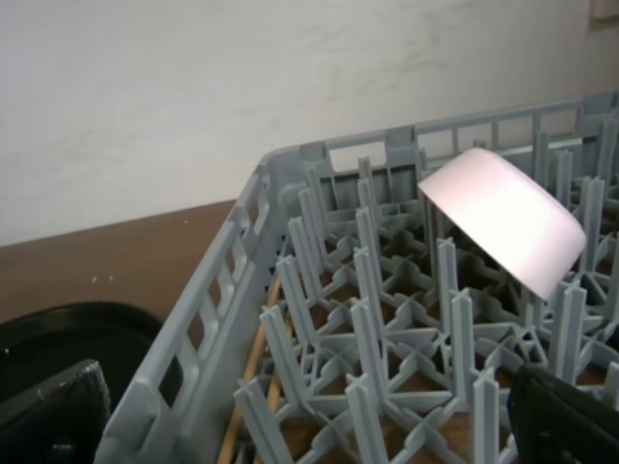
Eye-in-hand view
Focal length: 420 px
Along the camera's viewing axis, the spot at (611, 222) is 15.0 in out.
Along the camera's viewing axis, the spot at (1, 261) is 25.9 in out.
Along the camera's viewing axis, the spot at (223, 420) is 10.6 in out.
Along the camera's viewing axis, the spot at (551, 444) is 3.2 in out.
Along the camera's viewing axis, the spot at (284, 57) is 21.9 in out.
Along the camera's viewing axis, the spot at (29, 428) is 2.7 in out.
